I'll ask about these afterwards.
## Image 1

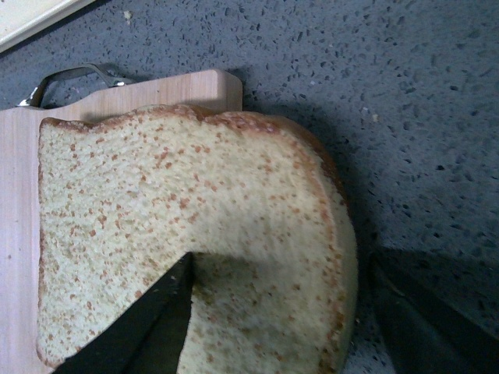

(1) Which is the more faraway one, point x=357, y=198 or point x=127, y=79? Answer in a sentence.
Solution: When point x=357, y=198 and point x=127, y=79 are compared by camera distance, the farther is point x=127, y=79.
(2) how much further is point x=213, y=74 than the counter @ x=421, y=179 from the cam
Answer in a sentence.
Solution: Subtracting the depth of the counter @ x=421, y=179 from that of point x=213, y=74 gives 0.022 meters.
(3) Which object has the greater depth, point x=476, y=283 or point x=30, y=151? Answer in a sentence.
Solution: Between point x=30, y=151 and point x=476, y=283, the one that lies farther from the camera is point x=30, y=151.
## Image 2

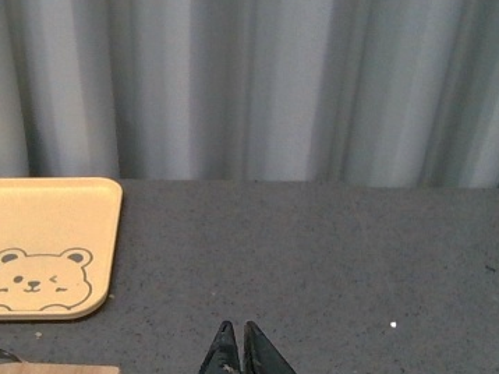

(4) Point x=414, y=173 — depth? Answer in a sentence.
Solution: The camera is separated from point x=414, y=173 by 0.706 meters.
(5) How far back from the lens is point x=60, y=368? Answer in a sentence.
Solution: The camera sees point x=60, y=368 at a depth of 0.376 meters.
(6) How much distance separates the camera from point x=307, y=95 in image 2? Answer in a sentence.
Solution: The depth of point x=307, y=95 in image 2 is 0.647 meters.
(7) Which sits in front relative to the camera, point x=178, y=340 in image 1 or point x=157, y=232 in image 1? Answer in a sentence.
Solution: Between point x=157, y=232 in image 1 and point x=178, y=340 in image 1, the nearer to the camera turns out to be point x=178, y=340 in image 1.
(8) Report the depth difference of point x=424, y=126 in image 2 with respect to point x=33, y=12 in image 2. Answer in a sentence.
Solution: Along the optical axis, point x=424, y=126 in image 2 is offset behind point x=33, y=12 in image 2 by 0.104 meters.
